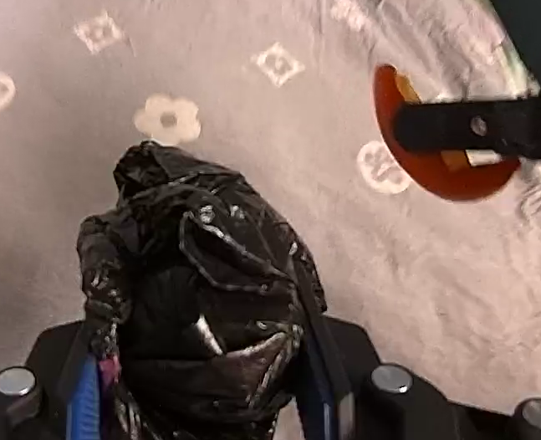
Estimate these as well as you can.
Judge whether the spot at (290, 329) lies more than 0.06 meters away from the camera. yes
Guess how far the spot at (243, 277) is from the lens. around 0.104 meters
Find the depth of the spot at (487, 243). around 0.353 meters
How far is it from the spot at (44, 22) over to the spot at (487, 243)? around 0.389 meters
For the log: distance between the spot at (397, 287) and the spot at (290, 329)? around 0.225 meters
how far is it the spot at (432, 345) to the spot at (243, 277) around 0.224 meters
